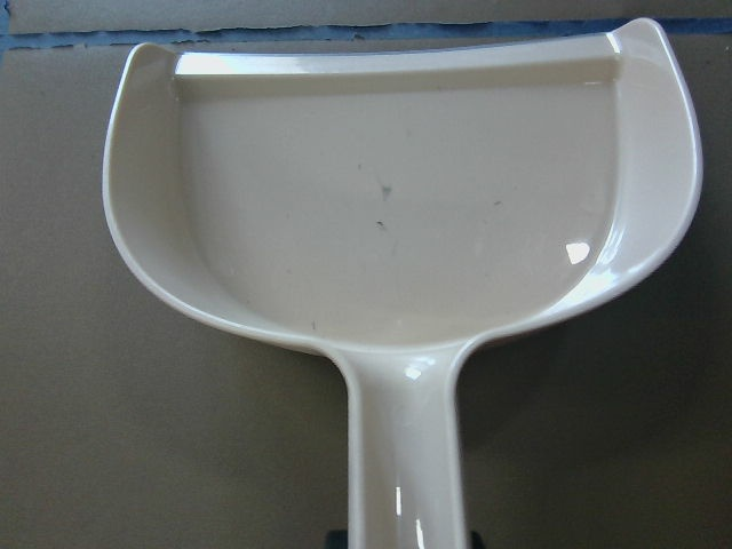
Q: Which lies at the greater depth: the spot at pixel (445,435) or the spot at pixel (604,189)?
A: spot at pixel (604,189)
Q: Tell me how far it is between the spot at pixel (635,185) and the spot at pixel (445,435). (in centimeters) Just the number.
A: 15.1
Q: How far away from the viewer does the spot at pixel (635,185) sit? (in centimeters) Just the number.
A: 22.9
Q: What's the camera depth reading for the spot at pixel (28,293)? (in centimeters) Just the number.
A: 23.8
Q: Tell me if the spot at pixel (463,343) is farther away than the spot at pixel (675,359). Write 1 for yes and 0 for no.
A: 0
